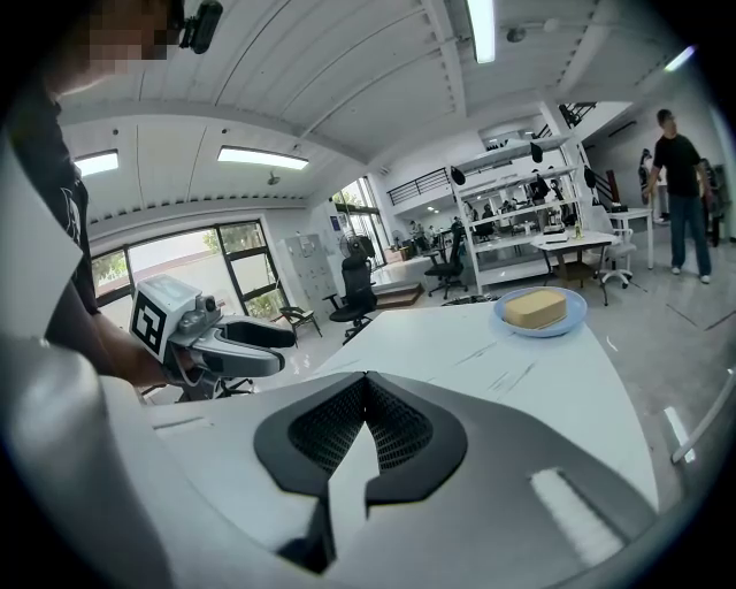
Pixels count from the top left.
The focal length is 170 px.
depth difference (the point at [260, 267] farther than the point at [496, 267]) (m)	0.70
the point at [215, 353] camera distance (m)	0.13
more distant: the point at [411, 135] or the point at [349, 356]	point at [411, 135]
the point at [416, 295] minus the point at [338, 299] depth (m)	-1.02
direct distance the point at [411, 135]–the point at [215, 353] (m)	3.73
